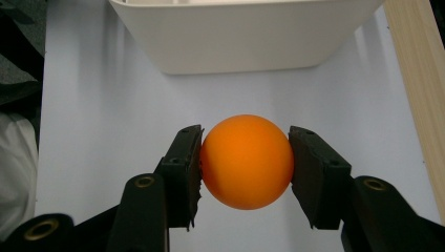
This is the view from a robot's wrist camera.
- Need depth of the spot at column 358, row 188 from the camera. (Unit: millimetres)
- 63 millimetres
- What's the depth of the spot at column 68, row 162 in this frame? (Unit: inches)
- 11.5 inches
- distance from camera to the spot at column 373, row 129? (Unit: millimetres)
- 310 millimetres
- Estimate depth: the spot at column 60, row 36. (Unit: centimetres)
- 32.8 centimetres
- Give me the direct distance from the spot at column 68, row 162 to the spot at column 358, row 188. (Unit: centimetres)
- 33.0 centimetres
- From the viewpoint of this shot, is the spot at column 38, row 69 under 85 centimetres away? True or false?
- True
